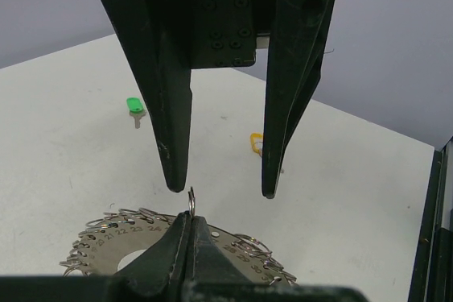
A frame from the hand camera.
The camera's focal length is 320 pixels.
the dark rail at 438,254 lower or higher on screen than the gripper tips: lower
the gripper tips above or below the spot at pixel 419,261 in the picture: above
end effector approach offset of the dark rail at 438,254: 9.2 cm
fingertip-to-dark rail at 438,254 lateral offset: 28.0 cm right
